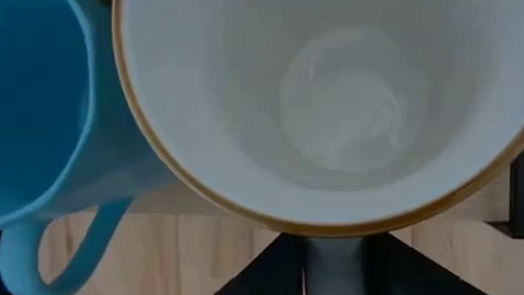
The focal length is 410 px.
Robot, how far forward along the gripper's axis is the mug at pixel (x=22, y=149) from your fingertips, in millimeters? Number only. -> 68
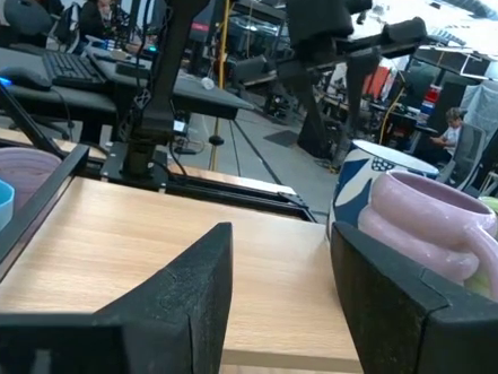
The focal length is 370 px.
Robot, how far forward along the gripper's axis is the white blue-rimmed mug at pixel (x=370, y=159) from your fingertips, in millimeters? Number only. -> 199
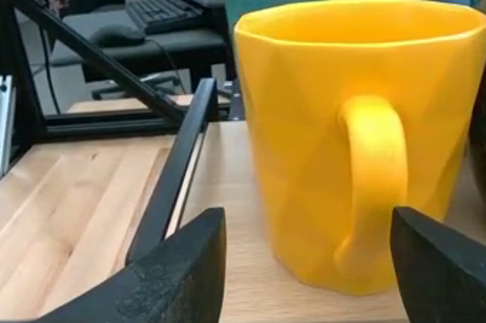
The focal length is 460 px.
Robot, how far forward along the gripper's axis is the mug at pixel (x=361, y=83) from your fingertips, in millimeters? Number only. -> 33
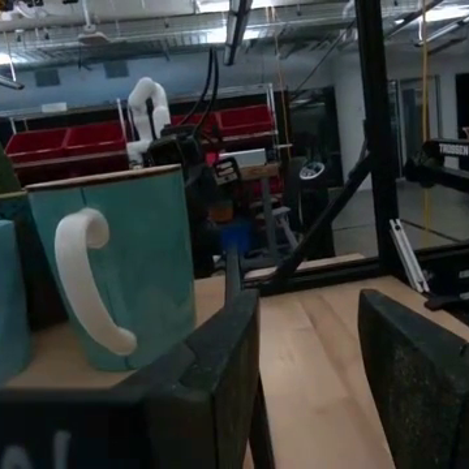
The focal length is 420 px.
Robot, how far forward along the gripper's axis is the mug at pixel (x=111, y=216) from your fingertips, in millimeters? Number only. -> 126
